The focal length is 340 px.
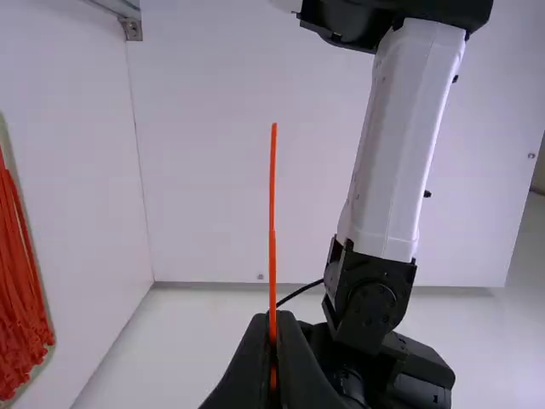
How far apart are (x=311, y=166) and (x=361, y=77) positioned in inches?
8.95

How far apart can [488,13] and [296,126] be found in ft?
1.839

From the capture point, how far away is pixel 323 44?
2.364ft

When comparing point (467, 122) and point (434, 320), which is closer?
point (467, 122)

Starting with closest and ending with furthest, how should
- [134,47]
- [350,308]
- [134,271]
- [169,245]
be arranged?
[350,308] → [134,47] → [134,271] → [169,245]

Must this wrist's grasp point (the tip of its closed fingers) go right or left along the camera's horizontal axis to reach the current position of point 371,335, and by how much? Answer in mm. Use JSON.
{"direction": "right", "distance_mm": 74}

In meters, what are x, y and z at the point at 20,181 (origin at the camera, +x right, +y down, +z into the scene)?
(-0.337, -0.036, 0.439)

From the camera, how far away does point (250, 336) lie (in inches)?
3.01

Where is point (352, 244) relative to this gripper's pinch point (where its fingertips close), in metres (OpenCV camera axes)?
(0.060, -0.007, 0.165)

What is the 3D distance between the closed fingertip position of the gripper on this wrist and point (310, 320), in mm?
774

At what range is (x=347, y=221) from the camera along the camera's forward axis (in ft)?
0.915

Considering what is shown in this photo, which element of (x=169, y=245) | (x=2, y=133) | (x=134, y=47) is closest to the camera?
(x=2, y=133)

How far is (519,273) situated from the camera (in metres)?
1.052

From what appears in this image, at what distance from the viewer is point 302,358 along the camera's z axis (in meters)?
0.066

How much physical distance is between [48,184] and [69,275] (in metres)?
0.158

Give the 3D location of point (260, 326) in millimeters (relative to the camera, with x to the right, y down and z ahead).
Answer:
(-3, 29, 82)

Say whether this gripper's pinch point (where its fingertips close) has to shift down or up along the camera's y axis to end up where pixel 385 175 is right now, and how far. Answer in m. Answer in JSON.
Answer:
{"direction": "up", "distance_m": 0.059}

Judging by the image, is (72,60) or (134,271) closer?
(72,60)

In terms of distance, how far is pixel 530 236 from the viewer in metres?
1.322

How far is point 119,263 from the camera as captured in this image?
28.72 inches

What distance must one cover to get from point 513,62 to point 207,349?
3.023 feet

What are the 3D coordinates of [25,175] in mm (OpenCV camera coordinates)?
(-336, -45, 447)

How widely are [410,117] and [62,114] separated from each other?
0.518m

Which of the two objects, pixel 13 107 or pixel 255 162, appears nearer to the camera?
pixel 13 107

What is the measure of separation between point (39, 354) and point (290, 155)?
60.3cm

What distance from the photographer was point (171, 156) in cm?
80.7

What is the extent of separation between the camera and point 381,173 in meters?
0.251
